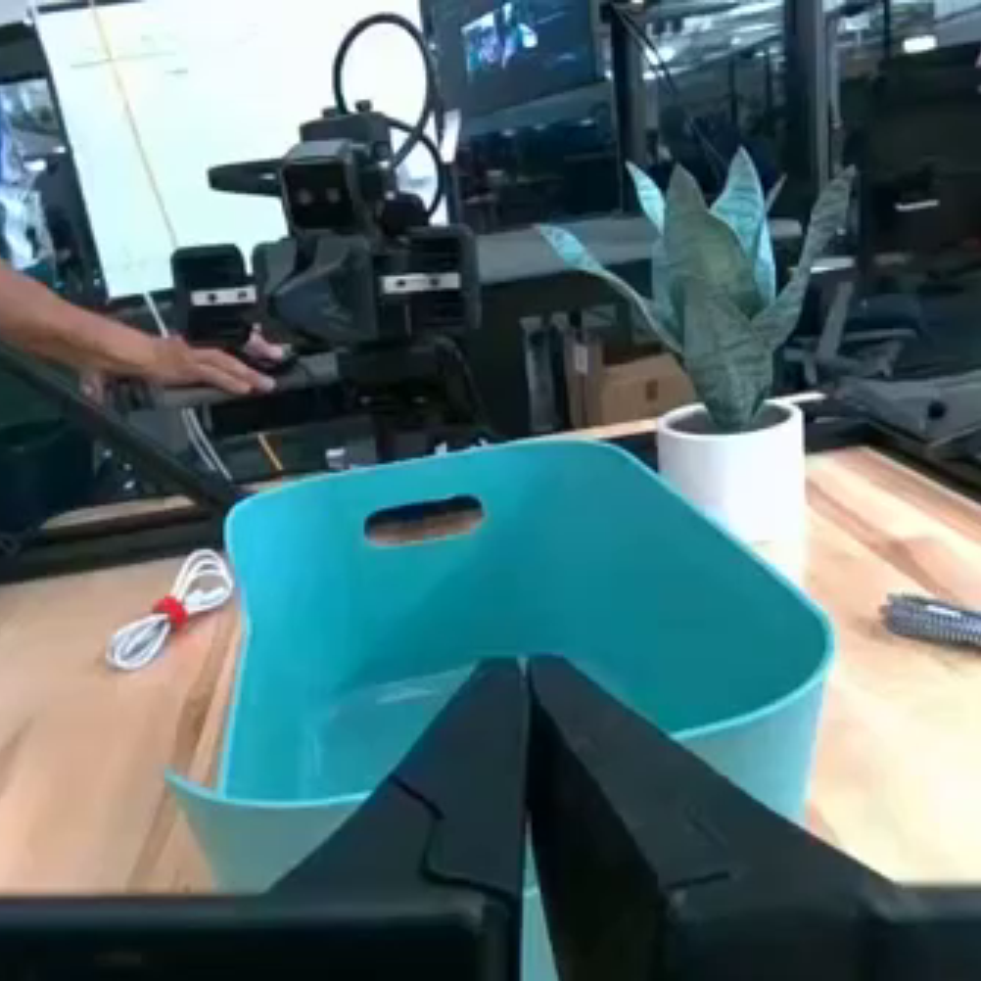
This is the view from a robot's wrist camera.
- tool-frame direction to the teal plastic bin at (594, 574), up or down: down
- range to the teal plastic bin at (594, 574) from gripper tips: 13 inches
